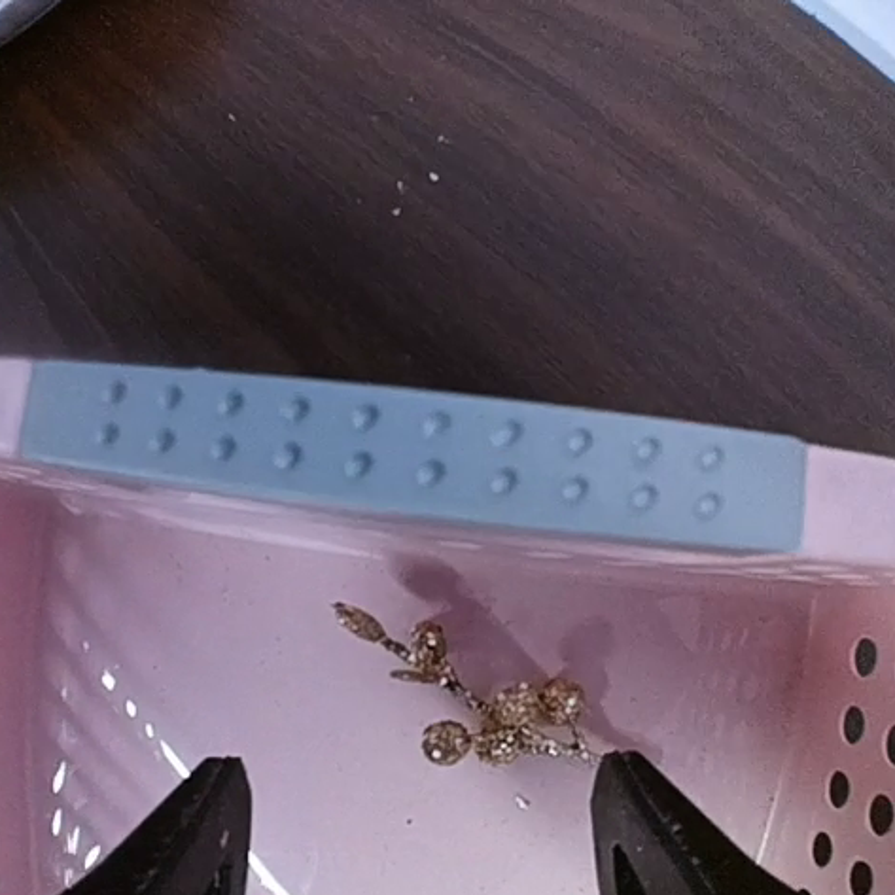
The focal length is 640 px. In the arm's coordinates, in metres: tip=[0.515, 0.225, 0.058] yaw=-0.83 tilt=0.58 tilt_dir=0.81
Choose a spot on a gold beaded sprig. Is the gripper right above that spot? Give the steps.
Gold beaded sprig: pixel (491, 708)
Where the gripper would land: (430, 731)
Error right in the picture ≈ 0.013 m
Error up in the picture ≈ 0.006 m
Picture right, in the arm's axes = (cos(yaw), sin(yaw)) = (cos(-0.83), sin(-0.83)) = (0.675, -0.738)
Picture up, in the arm's axes = (-sin(yaw), cos(yaw)) = (0.738, 0.675)
Move = error right × picture right + error up × picture up = 0.013 × (0.675, -0.738) + 0.006 × (0.738, 0.675) = (0.013, -0.006) m
Goal = tip + move = (0.515, 0.225) + (0.013, -0.006) = (0.528, 0.219) m
Length of the move = √(0.013² + (-0.006)²) = 0.014 m
Lined up (within 0.02 m)? 0.014 < 0.02, so yes
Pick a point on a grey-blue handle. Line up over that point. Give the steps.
Grey-blue handle: pixel (403, 458)
Where the gripper would land: (430, 731)
Error right in the picture ≈ 0.001 m
Error up in the picture ≈ 0.047 m
Picture right, in the arm's axes = (cos(yaw), sin(yaw)) = (cos(-0.83), sin(-0.83)) = (0.675, -0.738)
Picture up, in the arm's axes = (-sin(yaw), cos(yaw)) = (0.738, 0.675)
Move = error right × picture right + error up × picture up = 0.001 × (0.675, -0.738) + 0.047 × (0.738, 0.675) = (0.035, 0.031) m
Goal = tip + move = (0.515, 0.225) + (0.035, 0.031) = (0.550, 0.256) m
Length of the move = √(0.035² + 0.031²) = 0.047 m
Lined up before moving (within 0.02 m)? 0.047 ≥ 0.02, so no
